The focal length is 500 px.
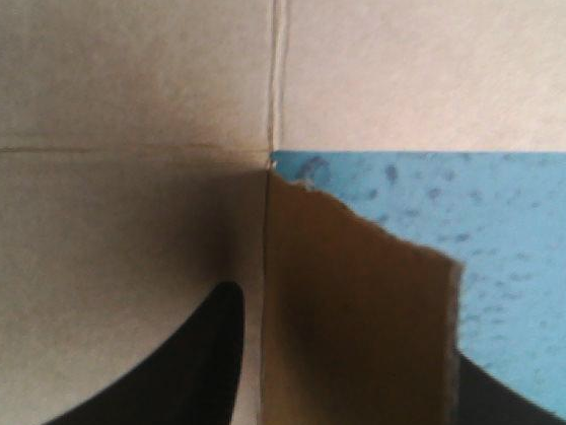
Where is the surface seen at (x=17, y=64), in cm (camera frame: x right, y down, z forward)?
(-5.7, -3.2, 10.8)

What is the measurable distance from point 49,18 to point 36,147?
28 mm

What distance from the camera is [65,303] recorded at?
0.426ft

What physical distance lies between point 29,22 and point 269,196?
6.6 centimetres

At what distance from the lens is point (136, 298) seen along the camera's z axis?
0.136 meters

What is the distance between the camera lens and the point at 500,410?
7.0 cm

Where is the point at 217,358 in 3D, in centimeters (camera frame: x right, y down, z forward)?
(-1.2, 2.7, 9.3)

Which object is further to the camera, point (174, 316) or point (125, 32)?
point (174, 316)

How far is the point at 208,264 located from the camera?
13.5cm

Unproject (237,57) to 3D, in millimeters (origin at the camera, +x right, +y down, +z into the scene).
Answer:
(-11, -37, 118)

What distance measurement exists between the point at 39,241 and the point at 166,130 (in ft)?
0.133

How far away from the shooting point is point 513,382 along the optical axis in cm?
18.1

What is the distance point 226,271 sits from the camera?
0.137m

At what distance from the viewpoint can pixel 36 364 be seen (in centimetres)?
13.4

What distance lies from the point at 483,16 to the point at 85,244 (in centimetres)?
11.7

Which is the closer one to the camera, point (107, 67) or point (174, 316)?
point (107, 67)

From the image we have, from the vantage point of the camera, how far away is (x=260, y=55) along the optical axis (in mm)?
119

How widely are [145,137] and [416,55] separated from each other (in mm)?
72

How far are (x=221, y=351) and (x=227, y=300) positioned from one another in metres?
0.014

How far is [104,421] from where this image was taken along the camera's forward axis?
2.68 inches
